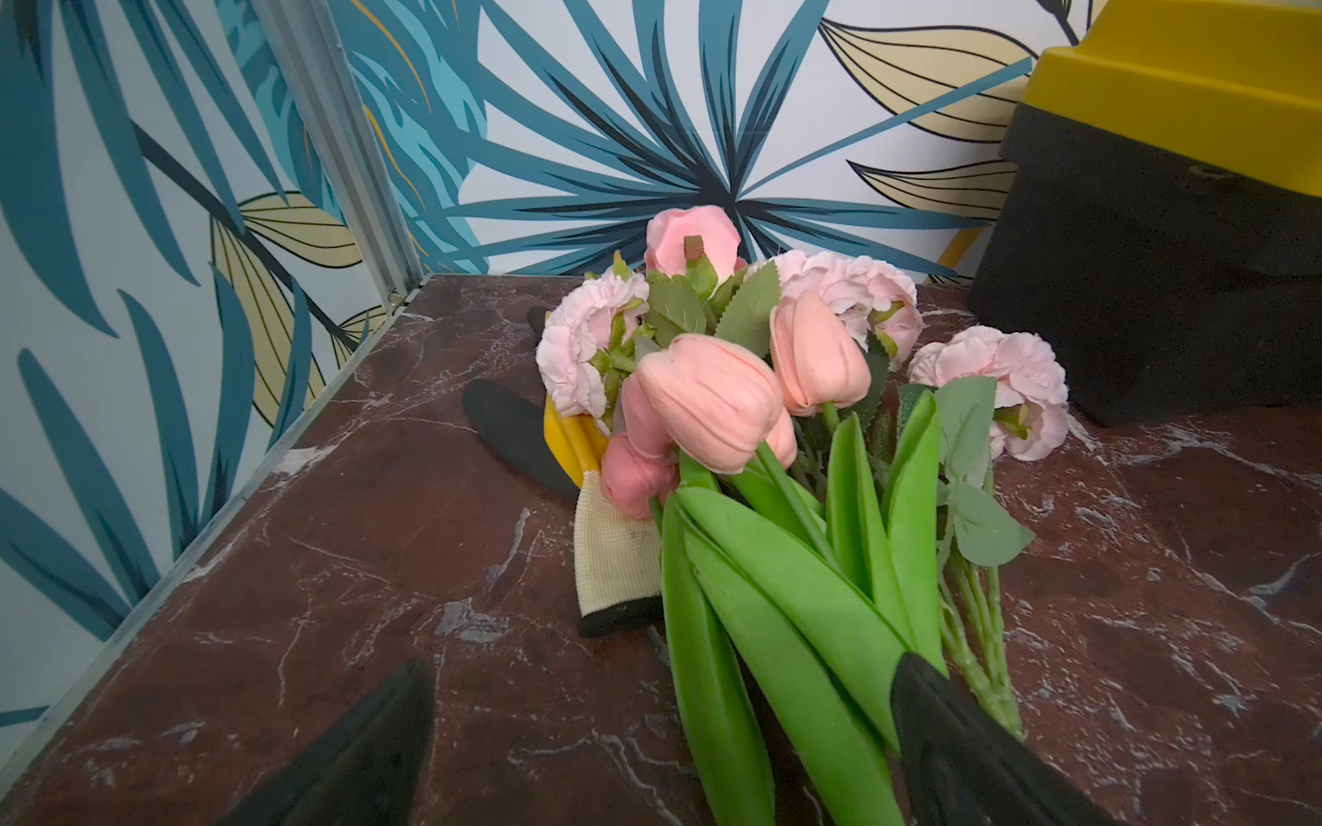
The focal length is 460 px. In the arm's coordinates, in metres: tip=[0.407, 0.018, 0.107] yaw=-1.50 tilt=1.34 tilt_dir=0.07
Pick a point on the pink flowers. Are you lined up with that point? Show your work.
Pink flowers: pixel (708, 407)
Going straight down, the gripper lands at: (654, 799)
Error right in the picture: about 0.014 m
Error up in the picture: about 0.065 m
Picture right, in the arm's axes = (cos(yaw), sin(yaw)) = (cos(-1.50), sin(-1.50)) = (0.071, -0.997)
Picture up, in the arm's axes = (-sin(yaw), cos(yaw)) = (0.997, 0.071)
Move = error right * picture right + error up * picture up = 0.014 * (0.071, -0.997) + 0.065 * (0.997, 0.071) = (0.066, -0.009) m
Target = tip + move = (0.407, 0.018) + (0.066, -0.009) = (0.473, 0.009) m
Length of the move = sqrt(0.066^2 + (-0.009)^2) = 0.067 m
Lined up (within 0.02 m)? 0.067 >= 0.02, so no
